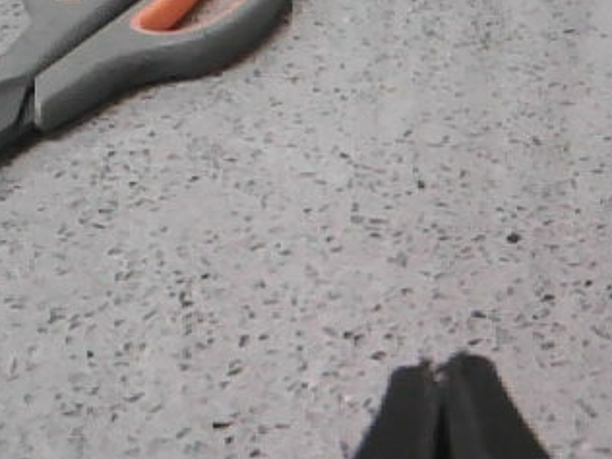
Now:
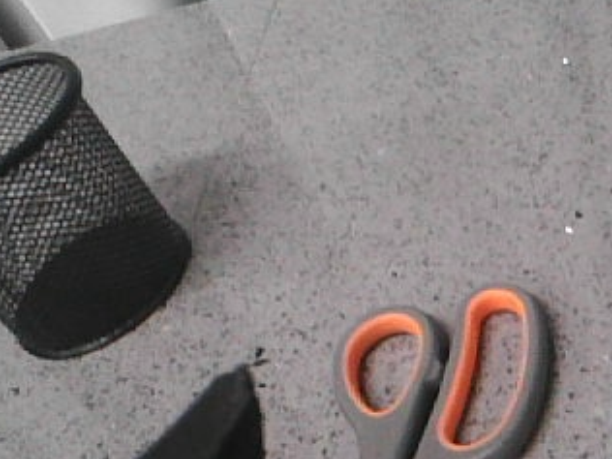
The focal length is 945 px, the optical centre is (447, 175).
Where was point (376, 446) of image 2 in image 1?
[51, 18]
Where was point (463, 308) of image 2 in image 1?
out of view
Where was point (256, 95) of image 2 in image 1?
out of view
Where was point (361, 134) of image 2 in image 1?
out of view
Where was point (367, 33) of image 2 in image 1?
out of view
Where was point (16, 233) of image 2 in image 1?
out of view
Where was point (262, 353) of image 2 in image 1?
out of view
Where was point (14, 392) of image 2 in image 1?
out of view
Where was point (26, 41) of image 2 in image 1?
out of view
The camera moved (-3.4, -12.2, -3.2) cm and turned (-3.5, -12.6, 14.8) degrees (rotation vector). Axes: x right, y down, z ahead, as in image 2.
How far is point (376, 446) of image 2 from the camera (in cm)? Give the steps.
Match in image 1: (51, 18)
Lens distortion: small
With the camera's turn undone = (51, 18) rotated by (3.5, 12.6, -14.8) degrees = (242, 46)
Shift in y = 46 − 446 = -400 px
Pixels from centre = 46 − 175 = -129 px
Depth = (focal length × move down − pixels from centre × move ahead) / shift = (945 × (-12.2) − (-129) × (-3.2)) / (-400) = (-11529 − 412.8) / (-400) = -11941.8 / (-400) = 29.9 cm
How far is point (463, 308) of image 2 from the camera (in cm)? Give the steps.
Match in image 1: out of view, so can't triangulate
Depth by eye ≈ 33.3 cm
